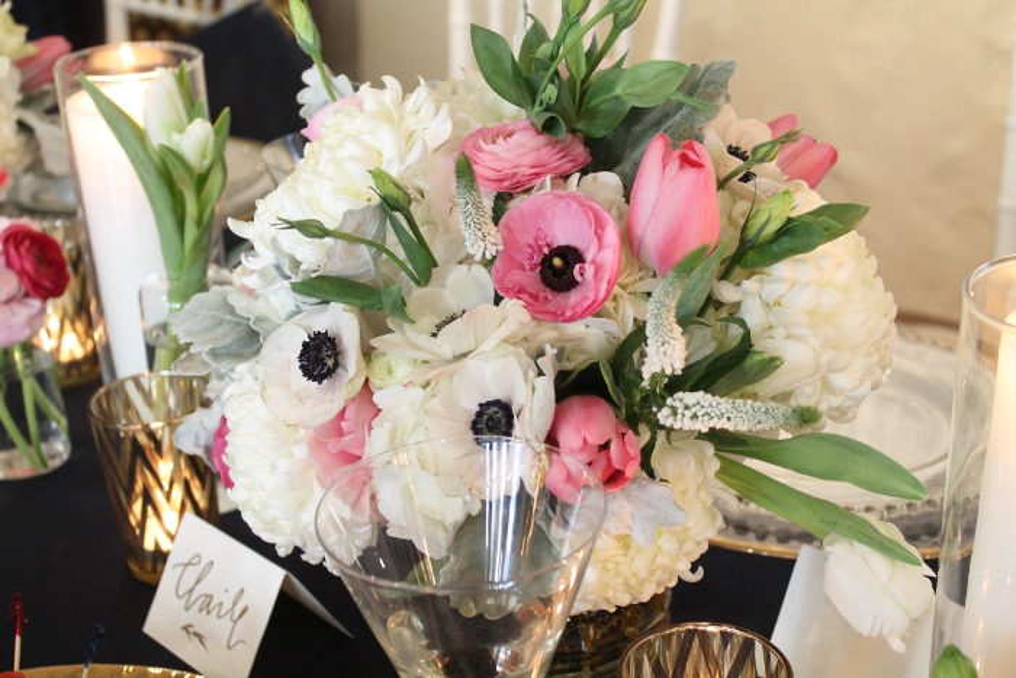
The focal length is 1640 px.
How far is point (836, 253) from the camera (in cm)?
72.2
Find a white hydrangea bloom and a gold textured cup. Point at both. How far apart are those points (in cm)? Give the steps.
White hydrangea bloom: at (270, 469), depth ~ 75.7 cm
Gold textured cup: at (151, 465), depth ~ 93.8 cm
Difference in the image plane ~ 9.5 cm
Depth difference = 93.8 - 75.7 = 18.1 cm
Total distance = sqrt(difference in the image plane**2 + depth difference**2) = sqrt(9.5**2 + 18.1**2) = 20.4 cm
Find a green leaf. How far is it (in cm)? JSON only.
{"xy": [829, 462], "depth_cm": 71.5}
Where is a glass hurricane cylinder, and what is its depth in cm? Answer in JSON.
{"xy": [118, 185], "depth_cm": 113.8}
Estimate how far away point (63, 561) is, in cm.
98.3
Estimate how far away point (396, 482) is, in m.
0.708
